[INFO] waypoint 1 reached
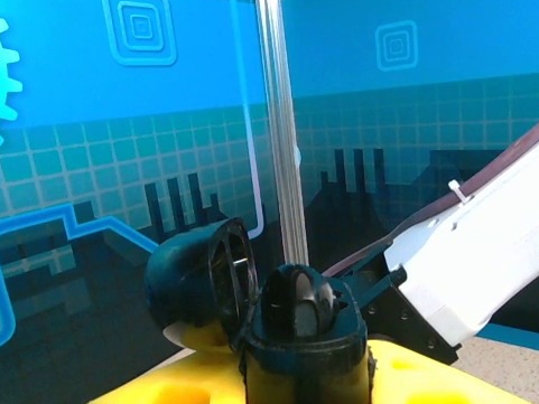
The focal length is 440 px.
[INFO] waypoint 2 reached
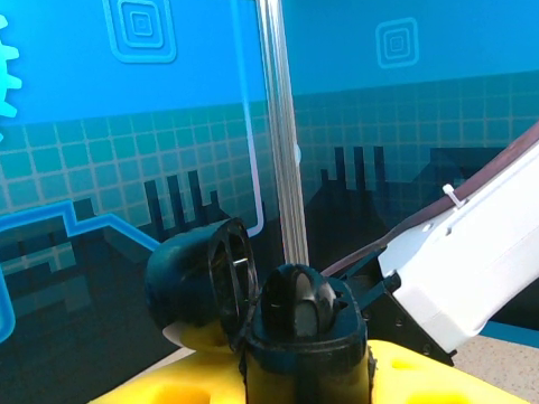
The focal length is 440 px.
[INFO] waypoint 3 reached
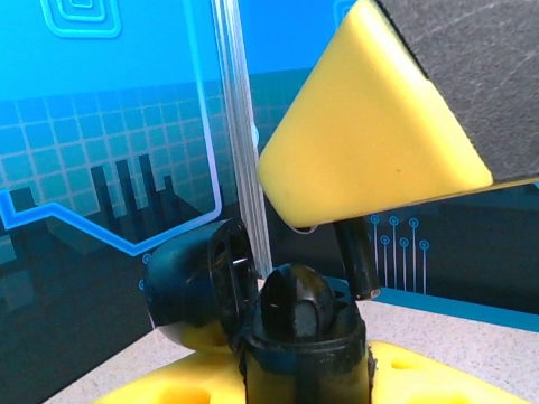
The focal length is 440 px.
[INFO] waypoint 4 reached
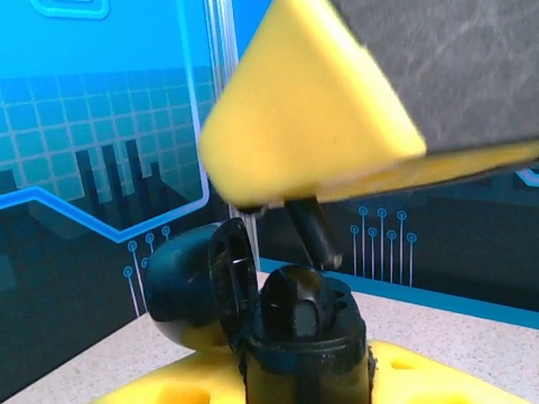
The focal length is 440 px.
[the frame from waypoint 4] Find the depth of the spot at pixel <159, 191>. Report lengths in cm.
78.0cm
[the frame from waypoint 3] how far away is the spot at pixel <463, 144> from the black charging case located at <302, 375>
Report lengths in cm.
4.4cm
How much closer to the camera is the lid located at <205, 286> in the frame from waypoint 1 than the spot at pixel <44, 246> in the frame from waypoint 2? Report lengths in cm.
53.1cm
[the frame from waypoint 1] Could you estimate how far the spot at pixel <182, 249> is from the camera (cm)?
7.6cm
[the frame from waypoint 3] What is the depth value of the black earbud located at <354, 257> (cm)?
9.1cm
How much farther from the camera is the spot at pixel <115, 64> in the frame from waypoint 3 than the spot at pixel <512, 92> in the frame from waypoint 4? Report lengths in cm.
62.6cm
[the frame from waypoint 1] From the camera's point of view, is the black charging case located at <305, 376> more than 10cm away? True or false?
False
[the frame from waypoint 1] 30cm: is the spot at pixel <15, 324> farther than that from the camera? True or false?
True
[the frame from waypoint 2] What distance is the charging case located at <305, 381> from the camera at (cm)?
6.4cm
